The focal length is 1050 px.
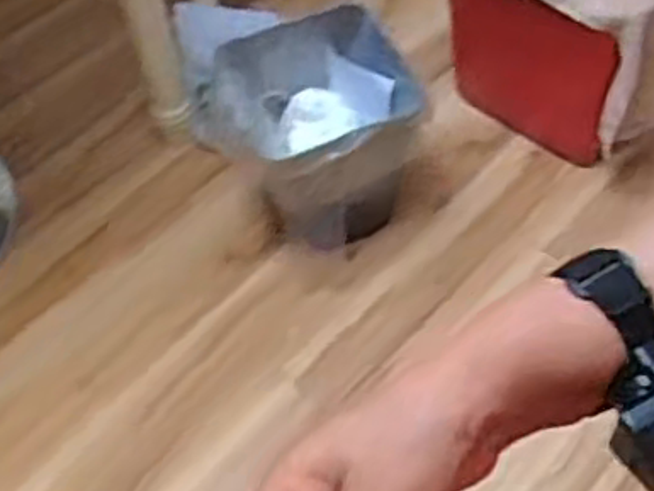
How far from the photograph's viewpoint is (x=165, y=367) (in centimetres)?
149.7

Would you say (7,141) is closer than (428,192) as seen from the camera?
No

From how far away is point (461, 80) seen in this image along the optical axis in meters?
1.658

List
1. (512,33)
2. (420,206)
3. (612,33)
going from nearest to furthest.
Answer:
(612,33) → (512,33) → (420,206)

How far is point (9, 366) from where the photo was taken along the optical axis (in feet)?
5.255

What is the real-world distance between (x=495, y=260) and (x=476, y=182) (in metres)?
0.157

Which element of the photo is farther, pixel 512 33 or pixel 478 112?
pixel 478 112

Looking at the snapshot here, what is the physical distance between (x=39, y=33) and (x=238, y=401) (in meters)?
0.801

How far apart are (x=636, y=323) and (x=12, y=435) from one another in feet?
4.493

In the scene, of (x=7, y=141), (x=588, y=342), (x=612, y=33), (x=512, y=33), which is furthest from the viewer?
(x=7, y=141)

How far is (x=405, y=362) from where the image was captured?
1.492 metres

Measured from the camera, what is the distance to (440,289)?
152.7 centimetres

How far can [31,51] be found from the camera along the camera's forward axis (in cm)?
183.5

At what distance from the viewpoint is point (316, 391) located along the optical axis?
1468mm

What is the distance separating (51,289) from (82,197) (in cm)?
17.2

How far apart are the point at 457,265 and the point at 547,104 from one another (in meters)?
0.276

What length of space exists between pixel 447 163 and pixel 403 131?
0.239 meters

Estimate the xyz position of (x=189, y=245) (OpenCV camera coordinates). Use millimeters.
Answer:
(-217, -1, 1673)

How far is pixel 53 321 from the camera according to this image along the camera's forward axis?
163.9cm

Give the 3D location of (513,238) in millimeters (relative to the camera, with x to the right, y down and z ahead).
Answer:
(289, -11, 1610)

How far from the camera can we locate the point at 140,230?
1.699 m

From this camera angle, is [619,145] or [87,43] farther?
[87,43]

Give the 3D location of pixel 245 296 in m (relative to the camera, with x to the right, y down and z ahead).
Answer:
(-0.117, 0.073, 1.530)
